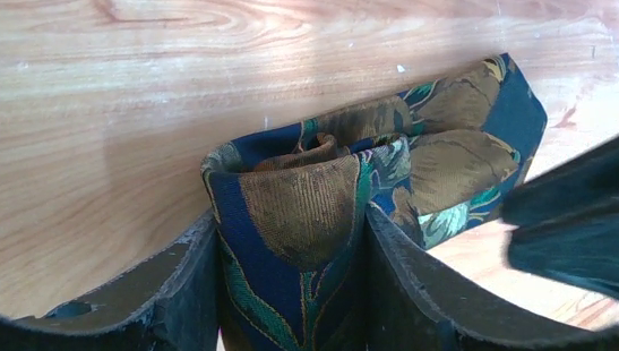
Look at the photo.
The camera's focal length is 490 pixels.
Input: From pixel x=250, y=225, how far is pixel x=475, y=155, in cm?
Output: 13 cm
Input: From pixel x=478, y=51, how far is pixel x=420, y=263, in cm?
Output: 16 cm
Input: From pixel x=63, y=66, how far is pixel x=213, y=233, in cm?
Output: 6 cm
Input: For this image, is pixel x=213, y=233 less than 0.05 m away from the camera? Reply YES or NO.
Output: NO
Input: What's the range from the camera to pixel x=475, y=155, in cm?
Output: 20 cm
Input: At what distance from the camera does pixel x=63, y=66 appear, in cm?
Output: 13 cm
